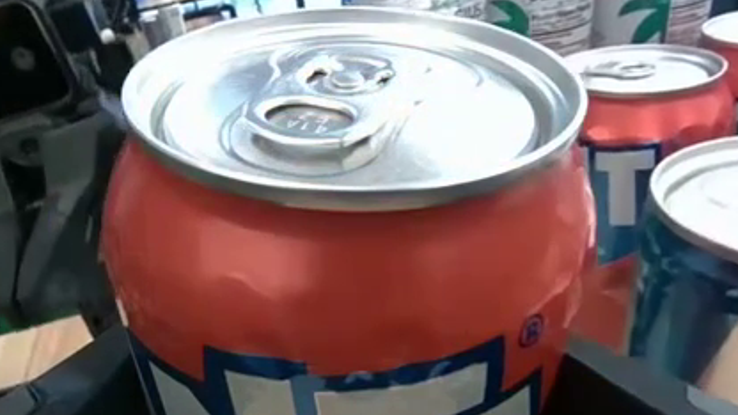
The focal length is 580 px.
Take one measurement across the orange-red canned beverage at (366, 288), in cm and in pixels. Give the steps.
Physical size ≈ 5.8 cm
Edges: (114, 288), (582, 288)
Size in the image = 582 - 114 = 468 px
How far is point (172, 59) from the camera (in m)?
0.077
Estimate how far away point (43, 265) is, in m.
0.163
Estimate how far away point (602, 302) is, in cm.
22.2
